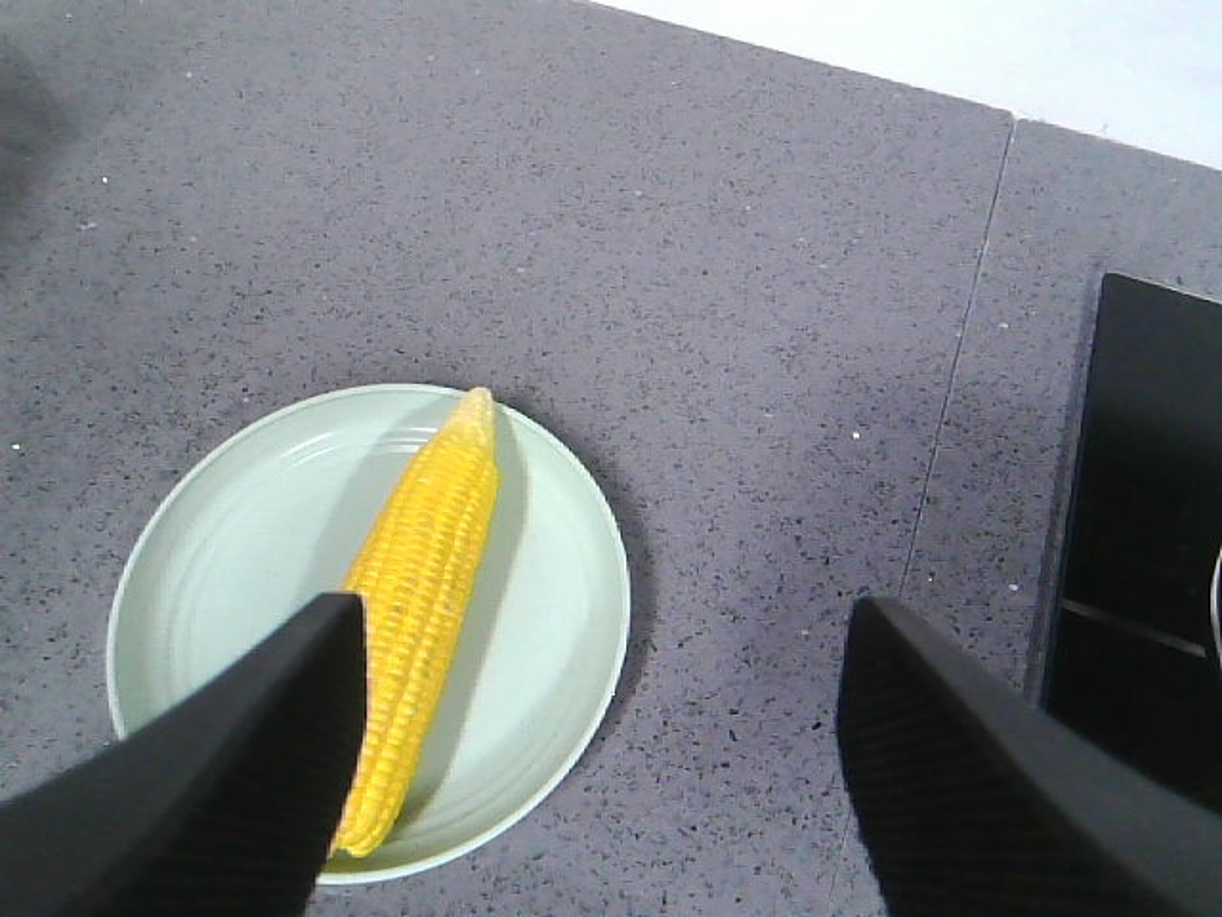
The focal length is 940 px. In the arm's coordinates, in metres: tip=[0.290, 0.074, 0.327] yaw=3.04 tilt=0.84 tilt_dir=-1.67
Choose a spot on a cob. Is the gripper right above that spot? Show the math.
Cob: pixel (424, 595)
Going straight down, the gripper lands at: (600, 826)
Gap right in the picture ≈ -0.065 m
Gap up in the picture ≈ 0.073 m
Picture right, in the arm's axes = (cos(yaw), sin(yaw)) = (cos(3.04), sin(3.04)) = (-0.995, 0.101)
Picture up, in the arm's axes = (-sin(yaw), cos(yaw)) = (-0.101, -0.995)
Move = gap right × picture right + gap up × picture up = -0.065 × (-0.995, 0.101) + 0.073 × (-0.101, -0.995) = (0.057, -0.079) m
New position = tip + move = (0.290, 0.074) + (0.057, -0.079) = (0.347, -0.005) m
Distance to move = √(0.057² + (-0.079)²) = 0.097 m
Lined up (within 0.02 m)? 0.097 ≥ 0.02, so no
